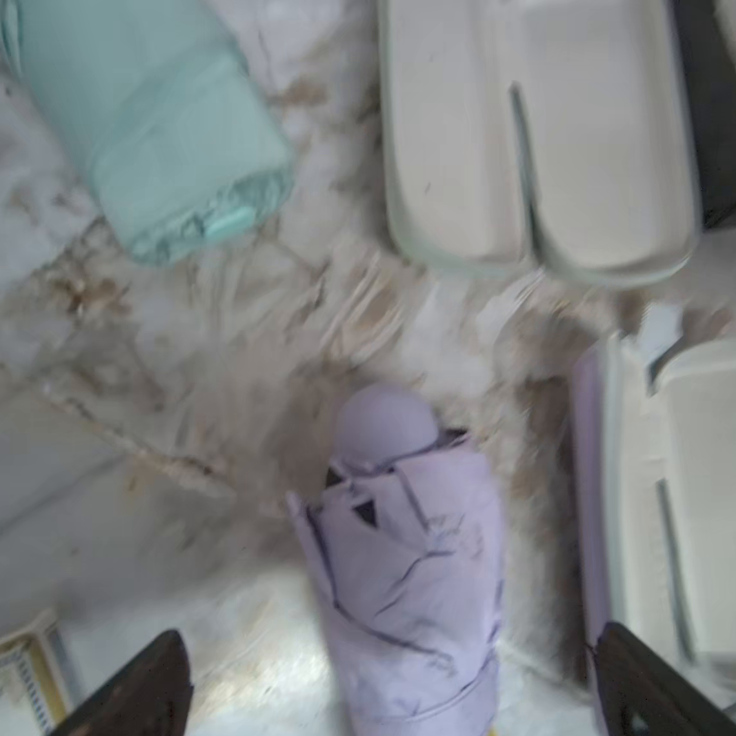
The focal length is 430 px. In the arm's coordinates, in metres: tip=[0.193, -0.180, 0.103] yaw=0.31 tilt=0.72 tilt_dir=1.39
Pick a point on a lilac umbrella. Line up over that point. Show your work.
Lilac umbrella: at (404, 530)
Where the gripper would land: (307, 566)
Offset right in the picture ≈ 0.027 m
Offset up in the picture ≈ 0.015 m
Picture right, in the arm's axes = (cos(yaw), sin(yaw)) = (cos(0.31), sin(0.31)) = (0.952, 0.305)
Picture up, in the arm's axes = (-sin(yaw), cos(yaw)) = (-0.305, 0.952)
Move = offset right × picture right + offset up × picture up = 0.027 × (0.952, 0.305) + 0.015 × (-0.305, 0.952) = (0.021, 0.023) m
New position = tip + move = (0.193, -0.180) + (0.021, 0.023) = (0.214, -0.157) m
Length of the move = √(0.021² + 0.023²) = 0.031 m
Lined up before moving (within 0.02 m)? 0.031 ≥ 0.02, so no
